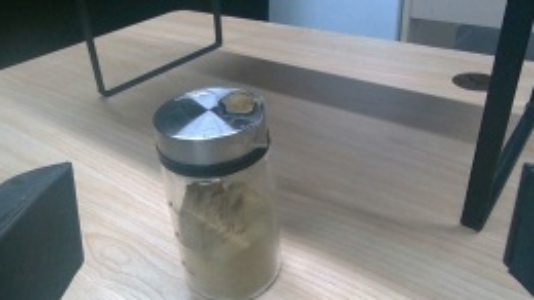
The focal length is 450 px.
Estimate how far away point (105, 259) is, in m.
0.360
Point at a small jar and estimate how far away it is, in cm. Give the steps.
Pixel: (212, 128)
Edges: (169, 203), (269, 187)
Apparent size = sqrt((269 - 169)^2 + (203 - 187)^2) = 101 px
Actual size ≈ 6.5 cm
Depth = focal length * actual size / apparent size = 450 * 6.5 / 101 = 29.0 cm
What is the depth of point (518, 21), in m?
0.274
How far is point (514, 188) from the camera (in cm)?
40.0
